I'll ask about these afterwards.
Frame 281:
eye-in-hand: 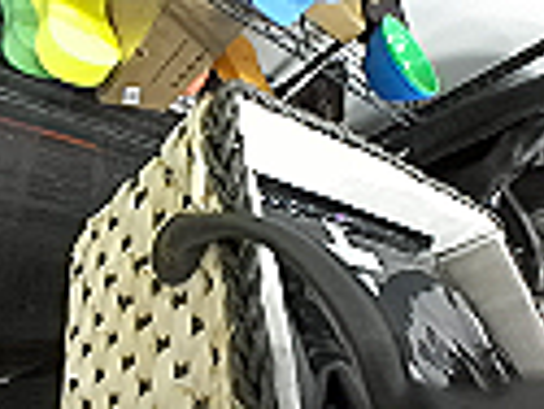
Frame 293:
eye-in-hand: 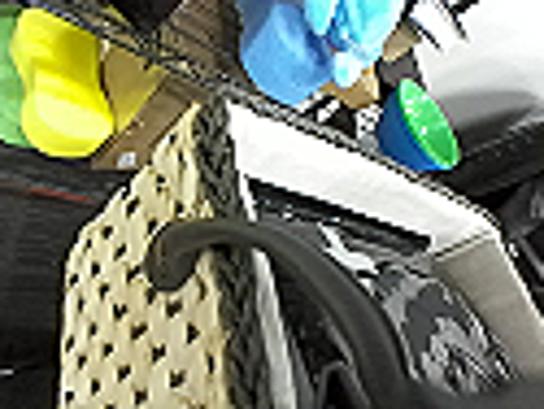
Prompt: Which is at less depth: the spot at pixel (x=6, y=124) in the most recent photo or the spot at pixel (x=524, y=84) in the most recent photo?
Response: The spot at pixel (x=6, y=124) in the most recent photo

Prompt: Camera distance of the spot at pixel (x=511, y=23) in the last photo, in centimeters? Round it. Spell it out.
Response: Ninety-three centimetres

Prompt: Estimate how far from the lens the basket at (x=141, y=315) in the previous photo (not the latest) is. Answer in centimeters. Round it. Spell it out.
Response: Seventeen centimetres

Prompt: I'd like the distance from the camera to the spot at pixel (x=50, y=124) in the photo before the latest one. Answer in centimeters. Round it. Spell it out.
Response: Ninety-one centimetres

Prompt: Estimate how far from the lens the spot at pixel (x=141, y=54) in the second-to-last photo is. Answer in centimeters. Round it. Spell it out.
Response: Sixty-seven centimetres

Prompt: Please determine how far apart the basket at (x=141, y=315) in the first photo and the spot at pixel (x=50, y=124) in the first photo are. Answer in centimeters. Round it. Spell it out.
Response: Ninety centimetres

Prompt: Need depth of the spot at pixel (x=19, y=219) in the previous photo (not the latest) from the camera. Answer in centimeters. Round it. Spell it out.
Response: Eighty centimetres

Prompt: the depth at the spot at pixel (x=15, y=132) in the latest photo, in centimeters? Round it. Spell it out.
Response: Sixty-one centimetres

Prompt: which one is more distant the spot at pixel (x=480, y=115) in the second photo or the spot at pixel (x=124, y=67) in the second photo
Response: The spot at pixel (x=480, y=115) in the second photo

